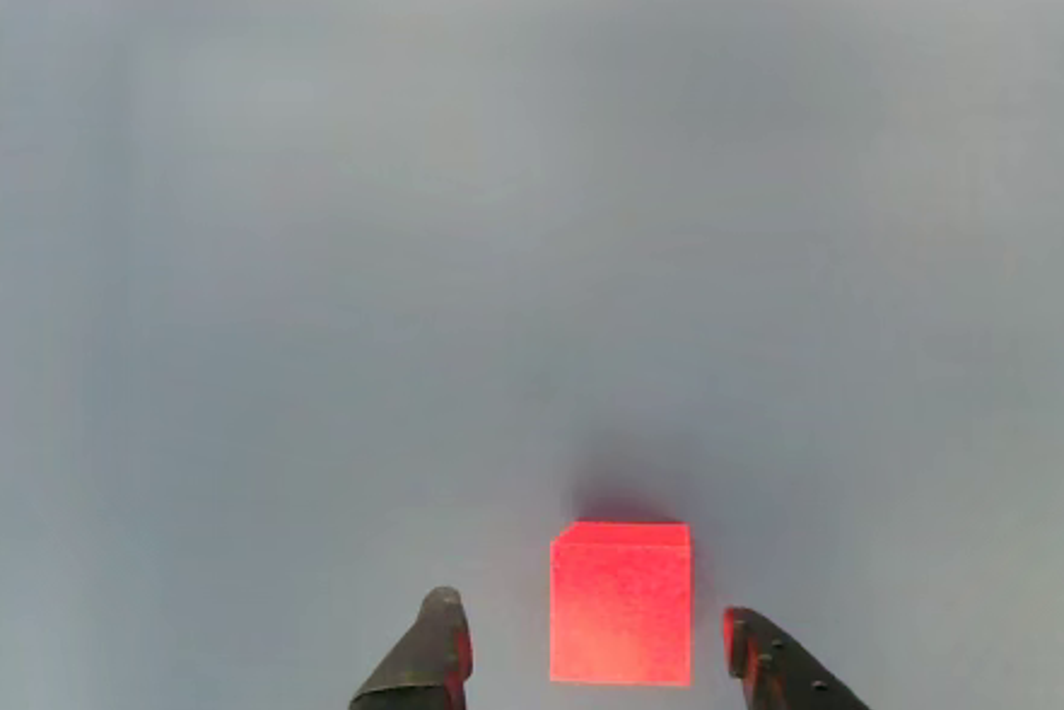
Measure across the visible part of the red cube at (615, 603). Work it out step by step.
Actual size ≈ 3.1 cm
Opposite edges: (551, 603), (688, 603)
Size in pixels = 688 − 551 = 137 px
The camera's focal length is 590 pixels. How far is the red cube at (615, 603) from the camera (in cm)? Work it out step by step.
Distance = focal length × actual size ÷ size in pixels = 590 × 3.1 ÷ 137 = 13.4 cm
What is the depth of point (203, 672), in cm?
18.3
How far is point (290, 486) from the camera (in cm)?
17.9
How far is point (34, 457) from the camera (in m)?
0.18
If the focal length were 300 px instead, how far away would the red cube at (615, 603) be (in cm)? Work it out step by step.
Distance = focal length × actual size ÷ size in pixels = 300 × 3.1 ÷ 137 = 6.8 cm
